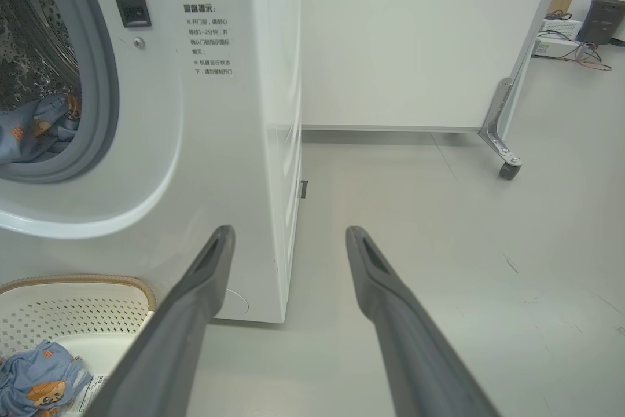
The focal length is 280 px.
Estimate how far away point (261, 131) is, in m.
0.236
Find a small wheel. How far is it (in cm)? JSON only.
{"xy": [508, 169], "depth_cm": 77.7}
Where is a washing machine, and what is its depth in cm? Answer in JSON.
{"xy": [177, 165], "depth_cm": 26.5}
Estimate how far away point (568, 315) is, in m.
0.484
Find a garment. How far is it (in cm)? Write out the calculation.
Position in the image: (15, 135)
Opposite edges: (12, 110), (29, 160)
Apparent size = sqrt((29 - 12)**2 + (160 - 110)**2) = 53 px
True size ~ 6.2 cm
Distance = focal length * true size / apparent size = 280 * 6.2 / 53 = 32.8 cm
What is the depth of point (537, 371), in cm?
42.0
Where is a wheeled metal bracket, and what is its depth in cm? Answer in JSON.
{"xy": [488, 132], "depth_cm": 86.1}
